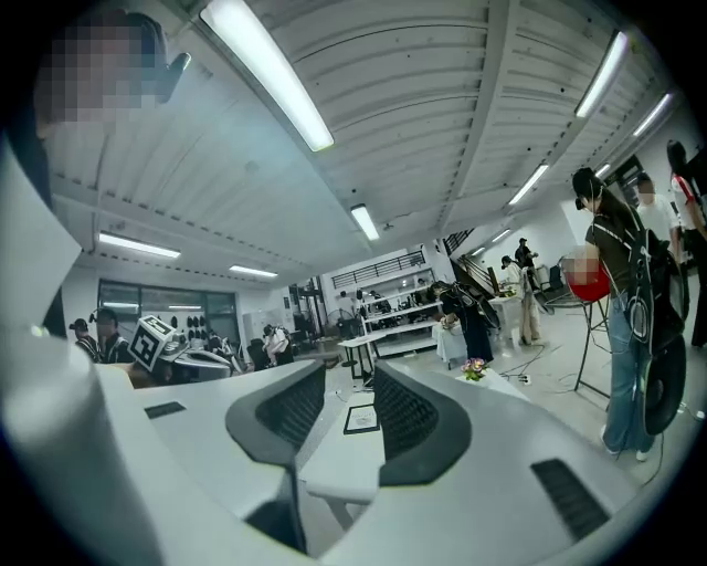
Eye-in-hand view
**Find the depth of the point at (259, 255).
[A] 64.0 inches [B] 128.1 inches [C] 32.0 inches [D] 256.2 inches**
[B] 128.1 inches

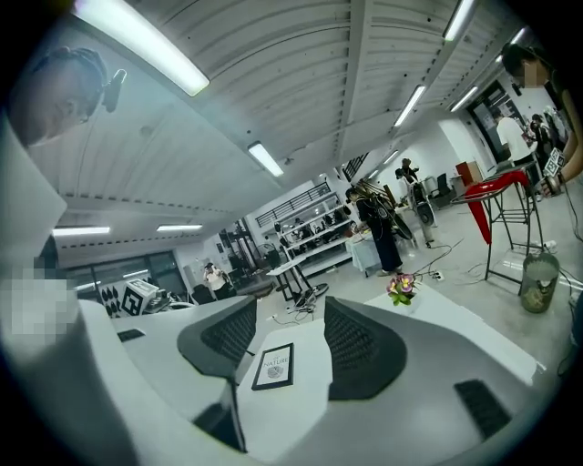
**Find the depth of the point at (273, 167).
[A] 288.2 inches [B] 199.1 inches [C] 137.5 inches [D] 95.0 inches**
[D] 95.0 inches

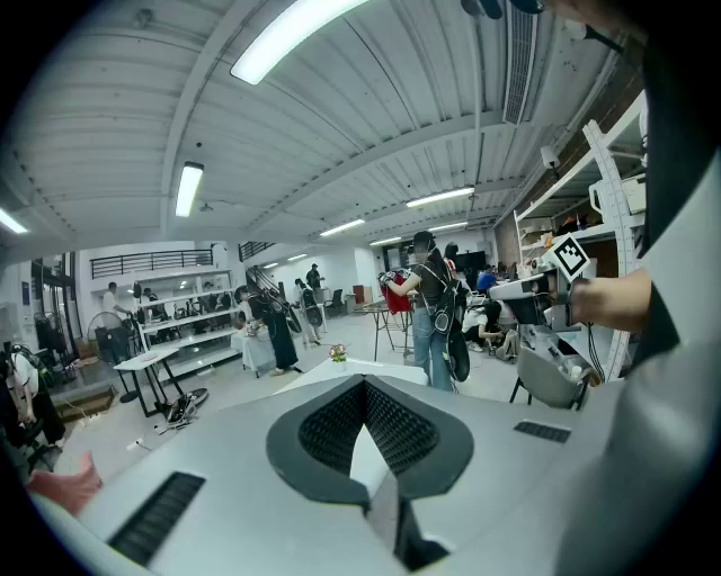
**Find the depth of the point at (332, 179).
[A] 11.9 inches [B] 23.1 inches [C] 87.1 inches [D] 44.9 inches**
[C] 87.1 inches

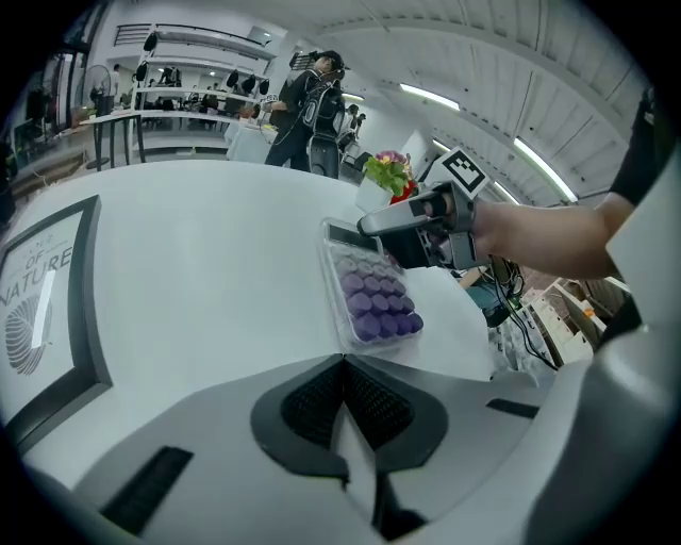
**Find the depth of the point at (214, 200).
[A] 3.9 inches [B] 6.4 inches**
[B] 6.4 inches

